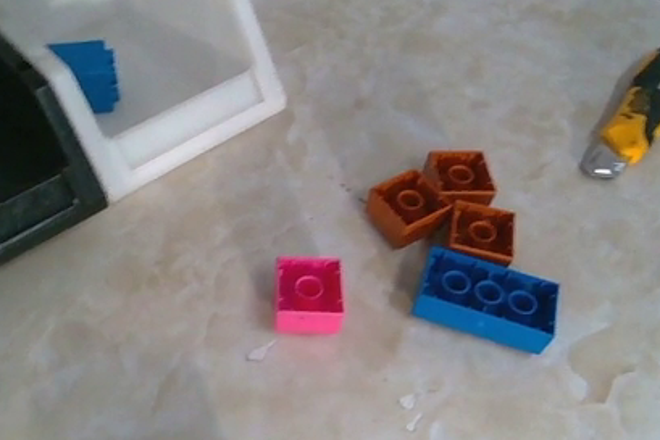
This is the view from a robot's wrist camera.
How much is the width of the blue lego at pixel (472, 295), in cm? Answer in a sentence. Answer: For the blue lego at pixel (472, 295), the width is 3.6 centimeters.
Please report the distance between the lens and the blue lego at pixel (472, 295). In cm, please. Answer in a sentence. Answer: In this image, the depth of the blue lego at pixel (472, 295) is roughly 30.5 centimeters.
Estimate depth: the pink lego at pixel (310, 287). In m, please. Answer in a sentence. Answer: The pink lego at pixel (310, 287) appears at a camera distance of 0.306 meters.
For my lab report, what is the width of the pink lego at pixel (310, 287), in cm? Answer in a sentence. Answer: Edge to edge, the pink lego at pixel (310, 287) spans 3.1 centimeters.
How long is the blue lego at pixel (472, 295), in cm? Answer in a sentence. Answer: End to end, the blue lego at pixel (472, 295) spans about 6.2 centimeters.
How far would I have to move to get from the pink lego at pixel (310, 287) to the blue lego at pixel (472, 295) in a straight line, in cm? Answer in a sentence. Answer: The distance of the pink lego at pixel (310, 287) from the blue lego at pixel (472, 295) is about 7.8 centimeters.
